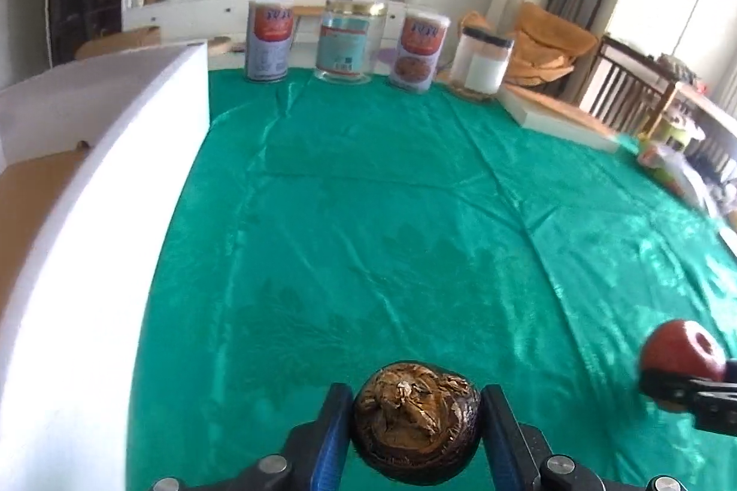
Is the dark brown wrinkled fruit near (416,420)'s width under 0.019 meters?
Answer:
No.
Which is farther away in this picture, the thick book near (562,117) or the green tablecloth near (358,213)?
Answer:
The thick book is farther.
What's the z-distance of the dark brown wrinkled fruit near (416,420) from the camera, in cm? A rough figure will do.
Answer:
I'd say 10 centimeters.
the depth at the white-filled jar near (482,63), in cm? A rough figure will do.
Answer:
I'd estimate 47 centimeters.
